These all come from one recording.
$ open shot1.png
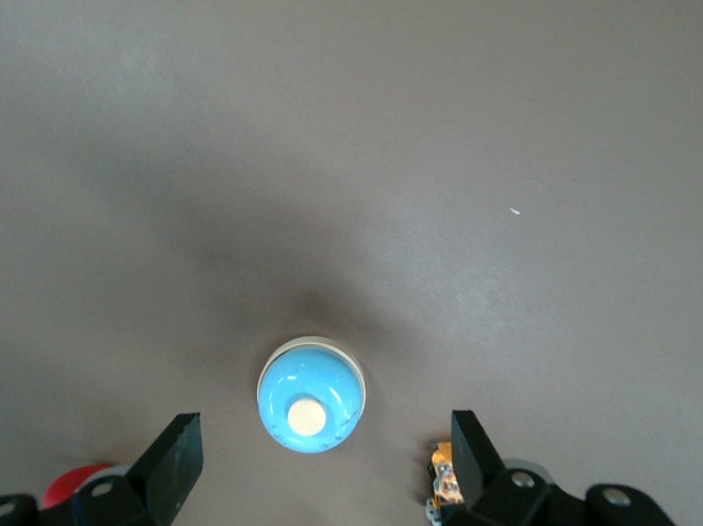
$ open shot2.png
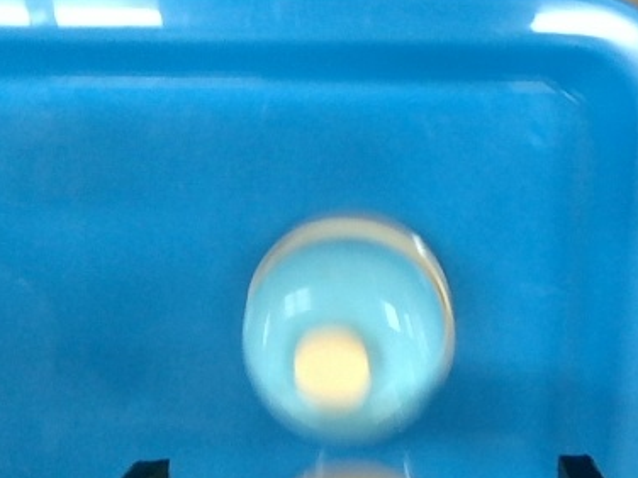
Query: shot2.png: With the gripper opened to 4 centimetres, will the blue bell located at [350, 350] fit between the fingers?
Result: No.
